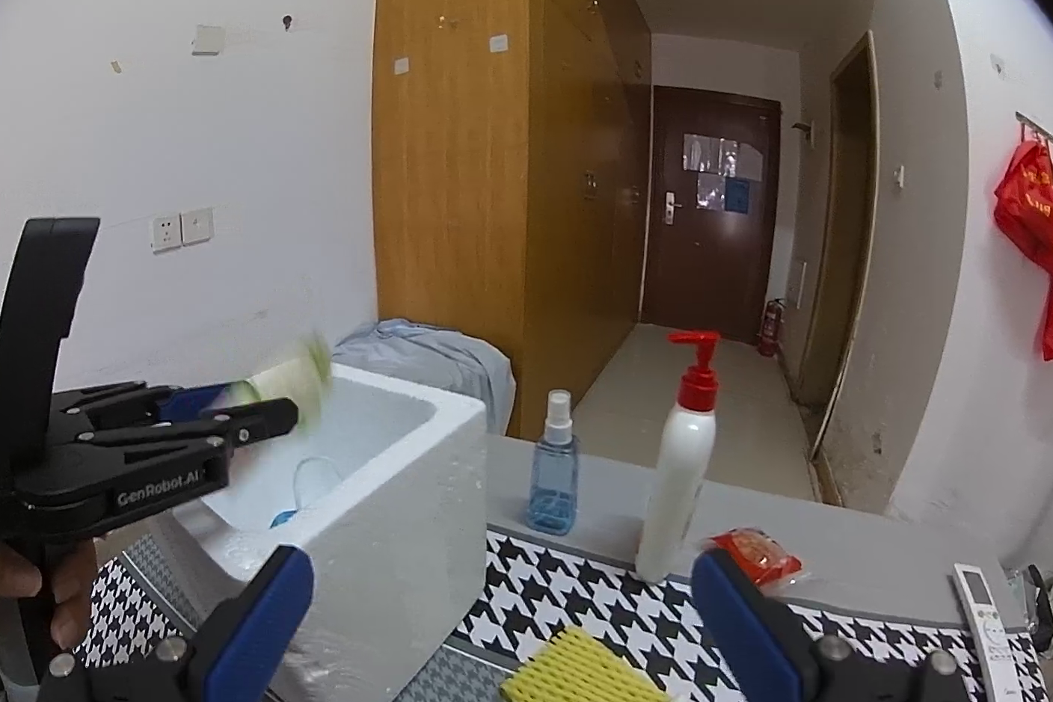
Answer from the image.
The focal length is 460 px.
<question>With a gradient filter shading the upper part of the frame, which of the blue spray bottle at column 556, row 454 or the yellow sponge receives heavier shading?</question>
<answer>The blue spray bottle</answer>
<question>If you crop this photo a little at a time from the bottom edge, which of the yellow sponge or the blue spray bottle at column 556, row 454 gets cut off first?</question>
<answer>The yellow sponge</answer>
